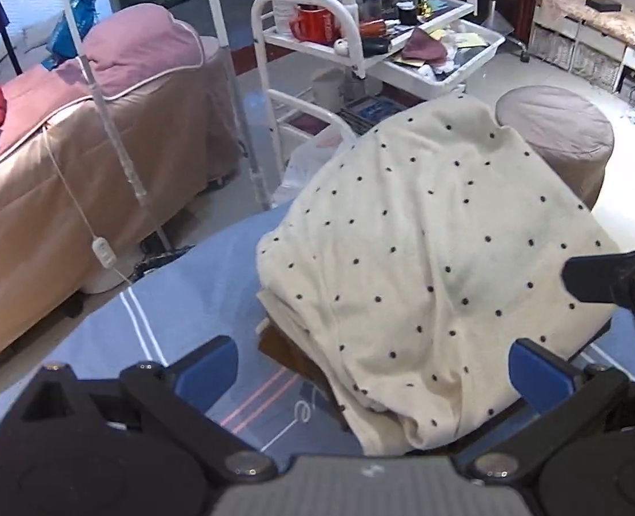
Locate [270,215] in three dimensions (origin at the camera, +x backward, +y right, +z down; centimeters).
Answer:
(-54.1, -6.1, -5.4)

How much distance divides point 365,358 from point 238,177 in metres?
1.35

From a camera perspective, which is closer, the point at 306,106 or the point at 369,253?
the point at 369,253

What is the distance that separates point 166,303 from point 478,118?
379 mm

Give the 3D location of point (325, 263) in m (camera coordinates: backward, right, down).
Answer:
(-0.307, 0.006, 0.004)

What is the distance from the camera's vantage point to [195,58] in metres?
1.03

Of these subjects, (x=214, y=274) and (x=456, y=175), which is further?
(x=214, y=274)

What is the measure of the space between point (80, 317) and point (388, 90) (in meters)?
1.11

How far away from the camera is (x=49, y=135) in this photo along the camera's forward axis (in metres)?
0.80

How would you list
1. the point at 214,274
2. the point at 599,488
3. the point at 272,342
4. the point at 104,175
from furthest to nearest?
1. the point at 104,175
2. the point at 214,274
3. the point at 272,342
4. the point at 599,488

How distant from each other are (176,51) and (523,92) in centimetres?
88.0

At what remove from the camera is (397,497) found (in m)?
0.05

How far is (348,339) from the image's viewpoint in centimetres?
27.2

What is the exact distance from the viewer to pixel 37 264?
909 millimetres

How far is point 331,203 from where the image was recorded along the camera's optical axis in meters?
0.34

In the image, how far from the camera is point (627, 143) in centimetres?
148.2

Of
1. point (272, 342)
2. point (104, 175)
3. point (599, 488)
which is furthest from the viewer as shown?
point (104, 175)

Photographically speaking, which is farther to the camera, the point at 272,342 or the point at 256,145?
the point at 256,145

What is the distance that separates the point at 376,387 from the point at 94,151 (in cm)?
89.4

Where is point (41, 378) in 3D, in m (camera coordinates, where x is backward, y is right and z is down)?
(-0.082, -0.066, 0.029)

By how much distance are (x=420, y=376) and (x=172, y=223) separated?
126.9 centimetres

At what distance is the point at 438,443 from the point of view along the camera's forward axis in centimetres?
23.5

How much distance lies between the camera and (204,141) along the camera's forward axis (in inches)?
47.70
